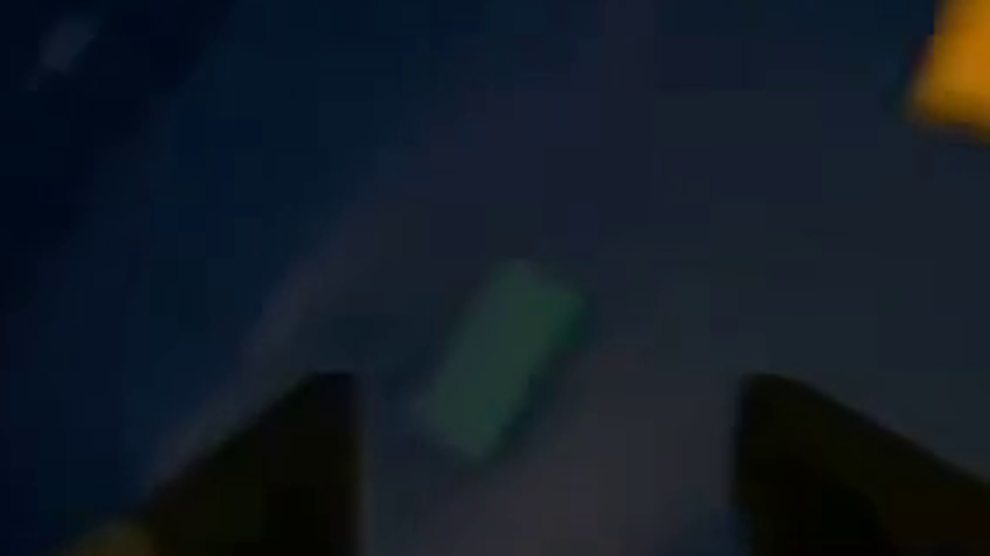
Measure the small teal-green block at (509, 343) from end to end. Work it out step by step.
Physical size ≈ 6.2 cm
Edges: (447, 452), (550, 273)
Size in pixels = sqrt((550 - 447)^2 + (452 - 273)^2) = 207 px
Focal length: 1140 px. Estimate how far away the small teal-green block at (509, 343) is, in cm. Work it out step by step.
Depth = focal length * physical size / size in pixels = 1140 * 6.2 / 207 = 34.1 cm
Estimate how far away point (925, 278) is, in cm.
32.2
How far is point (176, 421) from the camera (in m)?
0.357
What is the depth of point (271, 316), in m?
0.362
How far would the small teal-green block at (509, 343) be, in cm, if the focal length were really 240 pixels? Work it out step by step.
Depth = focal length * physical size / size in pixels = 240 * 6.2 / 207 = 7.2 cm
